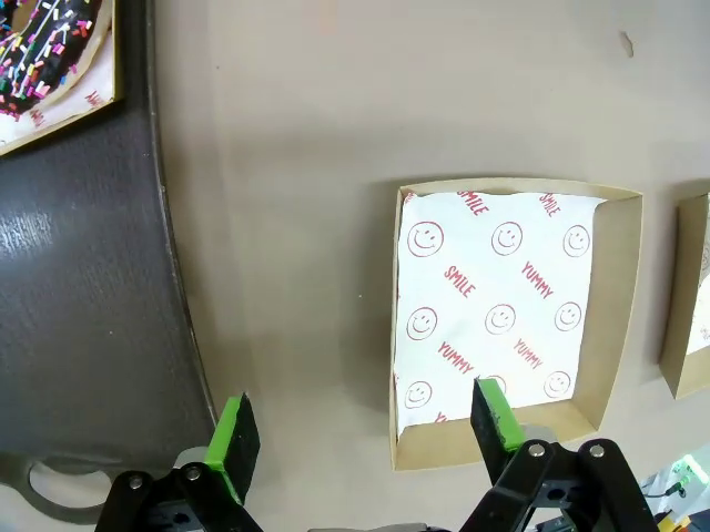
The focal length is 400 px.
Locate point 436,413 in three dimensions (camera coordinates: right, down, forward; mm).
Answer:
(47, 82, 218)

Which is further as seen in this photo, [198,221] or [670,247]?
[670,247]

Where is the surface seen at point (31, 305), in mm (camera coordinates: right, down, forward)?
(-188, 20, 180)

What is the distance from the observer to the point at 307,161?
178 mm

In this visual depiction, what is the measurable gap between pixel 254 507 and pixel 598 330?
0.24 metres

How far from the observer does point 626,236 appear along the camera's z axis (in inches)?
7.20

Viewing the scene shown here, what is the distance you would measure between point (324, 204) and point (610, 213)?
15.8cm

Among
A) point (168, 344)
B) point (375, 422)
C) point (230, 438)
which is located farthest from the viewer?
point (375, 422)

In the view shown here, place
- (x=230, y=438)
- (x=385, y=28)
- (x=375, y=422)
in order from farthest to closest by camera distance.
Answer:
(x=375, y=422), (x=385, y=28), (x=230, y=438)

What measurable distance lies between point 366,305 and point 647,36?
24.3cm

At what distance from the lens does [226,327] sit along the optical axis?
195 millimetres

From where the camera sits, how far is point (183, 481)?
0.273 ft

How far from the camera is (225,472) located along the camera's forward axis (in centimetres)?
9.3

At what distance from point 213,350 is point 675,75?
12.98 inches

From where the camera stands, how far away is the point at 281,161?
0.18m

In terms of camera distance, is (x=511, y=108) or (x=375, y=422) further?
(x=375, y=422)

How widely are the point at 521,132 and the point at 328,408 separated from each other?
178 mm

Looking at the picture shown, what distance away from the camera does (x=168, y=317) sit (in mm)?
188

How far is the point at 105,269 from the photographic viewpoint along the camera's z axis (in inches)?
7.07

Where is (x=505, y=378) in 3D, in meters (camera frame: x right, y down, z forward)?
(0.088, 0.062, 0.216)

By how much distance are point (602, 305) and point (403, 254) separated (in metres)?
0.12

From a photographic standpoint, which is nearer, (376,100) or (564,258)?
(376,100)

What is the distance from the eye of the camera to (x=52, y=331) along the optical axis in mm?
185
